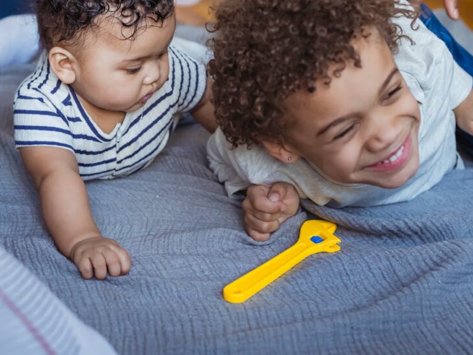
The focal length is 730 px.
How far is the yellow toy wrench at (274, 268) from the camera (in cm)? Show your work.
Opposite edges: (222, 290), (336, 229)
True span across the view ≈ 14.7 cm
Apparent span = √((336 - 222)² + (290 - 229)²) = 129 px
Depth = focal length × true span / apparent span = 730 × 14.7 / 129 = 83.2 cm
